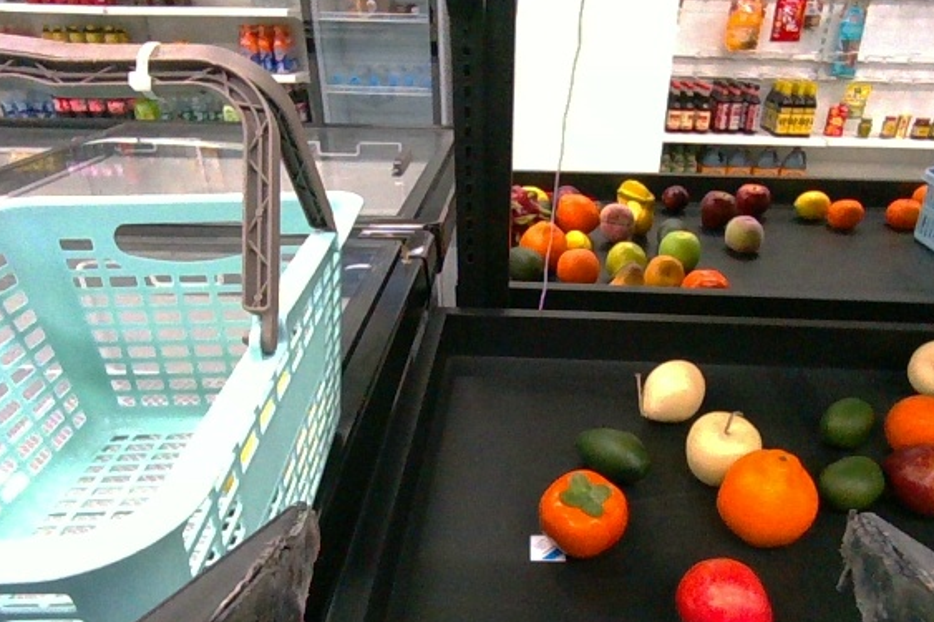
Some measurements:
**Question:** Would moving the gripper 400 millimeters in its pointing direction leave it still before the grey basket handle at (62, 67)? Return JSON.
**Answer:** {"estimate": false}

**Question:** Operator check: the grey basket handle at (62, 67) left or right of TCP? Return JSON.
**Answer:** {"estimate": "left"}

